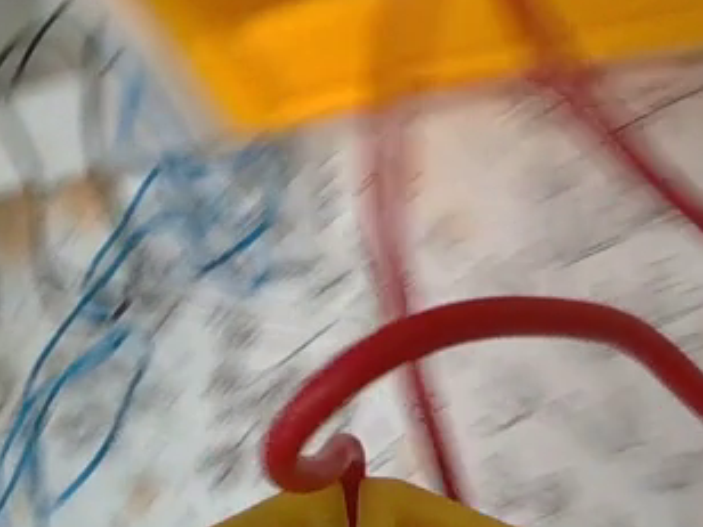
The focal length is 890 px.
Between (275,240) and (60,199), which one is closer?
(275,240)

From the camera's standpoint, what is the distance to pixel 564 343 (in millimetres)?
194

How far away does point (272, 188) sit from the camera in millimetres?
241

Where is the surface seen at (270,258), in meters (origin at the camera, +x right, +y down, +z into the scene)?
(-0.022, -0.002, 0.242)

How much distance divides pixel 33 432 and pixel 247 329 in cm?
10.4

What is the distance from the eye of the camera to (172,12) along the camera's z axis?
18.2 centimetres

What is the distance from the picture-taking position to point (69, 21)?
284mm

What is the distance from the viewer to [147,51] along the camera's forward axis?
0.193 metres

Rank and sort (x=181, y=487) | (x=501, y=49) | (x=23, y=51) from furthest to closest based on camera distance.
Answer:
(x=23, y=51)
(x=181, y=487)
(x=501, y=49)

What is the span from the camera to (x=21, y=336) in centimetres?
30.6

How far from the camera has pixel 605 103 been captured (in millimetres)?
187

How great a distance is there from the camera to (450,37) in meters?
0.168

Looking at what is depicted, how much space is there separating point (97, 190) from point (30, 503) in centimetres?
10.9

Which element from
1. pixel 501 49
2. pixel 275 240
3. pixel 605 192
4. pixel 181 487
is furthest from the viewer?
pixel 181 487

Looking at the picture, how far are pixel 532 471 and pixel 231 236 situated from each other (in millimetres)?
103

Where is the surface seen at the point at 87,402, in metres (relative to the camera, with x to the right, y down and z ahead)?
(-0.084, 0.044, 0.286)

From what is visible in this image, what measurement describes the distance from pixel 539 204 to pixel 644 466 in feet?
0.191

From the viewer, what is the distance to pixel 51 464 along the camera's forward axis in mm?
298

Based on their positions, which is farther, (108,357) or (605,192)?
(108,357)

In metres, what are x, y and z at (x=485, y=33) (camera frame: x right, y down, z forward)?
(0.025, -0.043, 0.165)

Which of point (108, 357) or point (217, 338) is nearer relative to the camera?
point (217, 338)

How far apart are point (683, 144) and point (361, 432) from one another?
10.3 centimetres

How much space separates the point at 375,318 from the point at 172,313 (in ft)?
0.235
